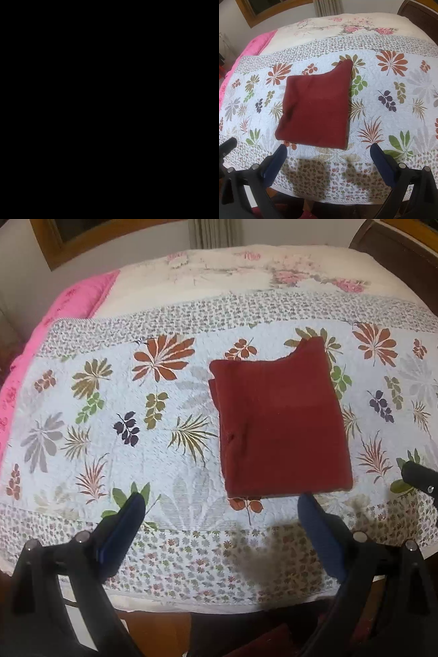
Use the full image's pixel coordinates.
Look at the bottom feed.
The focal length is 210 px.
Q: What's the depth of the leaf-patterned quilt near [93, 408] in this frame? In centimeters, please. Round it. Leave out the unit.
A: 43
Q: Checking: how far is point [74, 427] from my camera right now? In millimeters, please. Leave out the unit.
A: 409
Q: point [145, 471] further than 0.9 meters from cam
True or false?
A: False
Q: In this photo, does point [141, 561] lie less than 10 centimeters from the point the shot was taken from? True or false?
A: False
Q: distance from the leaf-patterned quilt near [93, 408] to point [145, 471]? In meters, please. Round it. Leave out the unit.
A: 0.23
